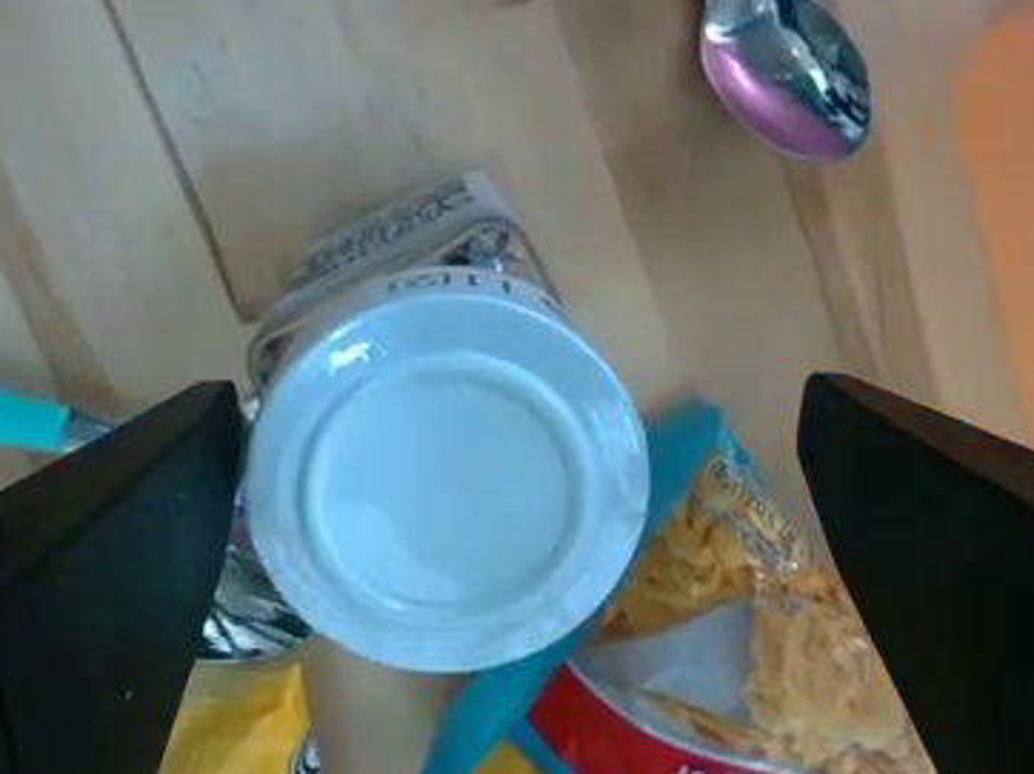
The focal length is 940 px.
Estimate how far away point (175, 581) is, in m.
0.087
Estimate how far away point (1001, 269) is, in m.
0.212
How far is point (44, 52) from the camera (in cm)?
19.4
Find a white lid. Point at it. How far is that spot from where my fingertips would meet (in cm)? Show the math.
Where the fingertips would meet: at (541, 431), depth ~ 10.9 cm
White lid: at (444, 475), depth ~ 10.0 cm
Forward = object depth - fingertip depth = 10.0 - 10.9 = -0.9 cm
Right of the fingertips ~ -1.1 cm
Down from the fingertips ~ 0.3 cm
Straight-line distance = sqrt(forward**2 + right**2 + down**2) = sqrt((-0.9)**2 + (-1.1)**2 + 0.3**2) = 1.5 cm
